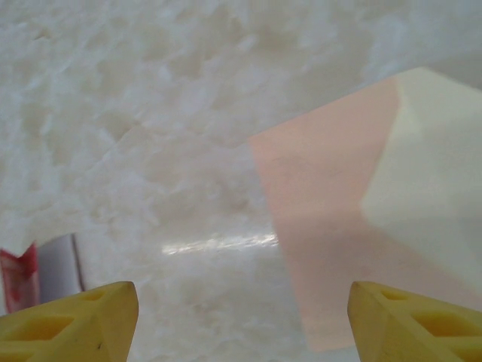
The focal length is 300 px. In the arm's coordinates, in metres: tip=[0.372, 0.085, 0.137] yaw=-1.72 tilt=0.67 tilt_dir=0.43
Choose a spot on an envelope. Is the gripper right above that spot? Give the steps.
Envelope: pixel (331, 225)
Going straight down, the gripper lands at: (313, 250)
Offset right in the image: about 0.014 m
Offset up in the image: about 0.017 m
Image right, in the arm's axes = (cos(yaw), sin(yaw)) = (cos(-1.72), sin(-1.72)) = (-0.149, -0.989)
Image up, in the arm's axes = (-sin(yaw), cos(yaw)) = (0.989, -0.149)
Move = offset right * image right + offset up * image up = 0.014 * (-0.149, -0.989) + 0.017 * (0.989, -0.149) = (0.015, -0.016) m
Goal = tip + move = (0.372, 0.085) + (0.015, -0.016) = (0.387, 0.069) m
Length of the move = sqrt(0.015^2 + (-0.016)^2) = 0.022 m
Lined up (within 0.02 m)? 0.022 >= 0.02, so no
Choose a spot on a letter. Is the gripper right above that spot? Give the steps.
Letter: pixel (53, 268)
Going straight down, the gripper lands at: (313, 250)
Offset right in the image: about -0.266 m
Offset up in the image: about -0.030 m
Image right, in the arm's axes = (cos(yaw), sin(yaw)) = (cos(-1.72), sin(-1.72)) = (-0.149, -0.989)
Image up, in the arm's axes = (-sin(yaw), cos(yaw)) = (0.989, -0.149)
Move = offset right * image right + offset up * image up = -0.266 * (-0.149, -0.989) + (-0.030) * (0.989, -0.149) = (0.010, 0.268) m
Goal = tip + move = (0.372, 0.085) + (0.010, 0.268) = (0.382, 0.353) m
Length of the move = sqrt(0.010^2 + 0.268^2) = 0.268 m
Lined up (within 0.02 m)? 0.268 >= 0.02, so no
